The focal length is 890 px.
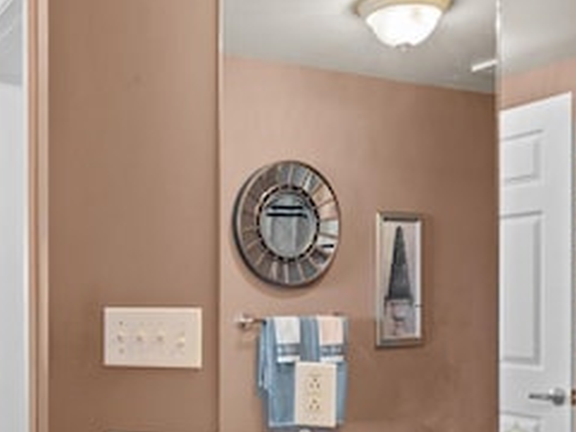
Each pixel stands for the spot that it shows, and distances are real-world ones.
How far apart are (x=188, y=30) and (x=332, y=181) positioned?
46cm

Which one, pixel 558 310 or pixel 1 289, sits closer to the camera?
pixel 558 310

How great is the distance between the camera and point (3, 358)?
2782 millimetres

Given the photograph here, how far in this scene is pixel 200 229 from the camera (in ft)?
6.33

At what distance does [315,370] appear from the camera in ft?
6.05

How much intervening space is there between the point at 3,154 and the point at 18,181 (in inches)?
3.9

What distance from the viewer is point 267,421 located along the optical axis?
6.12 feet

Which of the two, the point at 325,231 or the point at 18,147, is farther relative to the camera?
the point at 18,147

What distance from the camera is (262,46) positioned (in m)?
1.93

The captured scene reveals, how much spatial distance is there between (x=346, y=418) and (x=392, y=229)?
396 millimetres

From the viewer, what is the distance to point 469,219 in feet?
5.88

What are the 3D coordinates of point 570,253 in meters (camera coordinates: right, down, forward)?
(0.48, 0.07, 1.65)

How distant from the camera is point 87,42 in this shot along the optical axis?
195 centimetres

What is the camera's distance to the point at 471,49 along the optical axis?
1.82 meters

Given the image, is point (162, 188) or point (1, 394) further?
point (1, 394)

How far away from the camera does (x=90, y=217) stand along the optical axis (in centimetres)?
192

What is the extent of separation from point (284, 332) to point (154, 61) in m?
0.65

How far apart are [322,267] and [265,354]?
22 cm

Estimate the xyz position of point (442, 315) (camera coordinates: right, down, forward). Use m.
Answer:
(0.30, 0.20, 1.80)

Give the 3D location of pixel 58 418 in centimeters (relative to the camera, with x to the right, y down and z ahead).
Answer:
(-51, 45, 189)

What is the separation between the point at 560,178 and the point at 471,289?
262mm
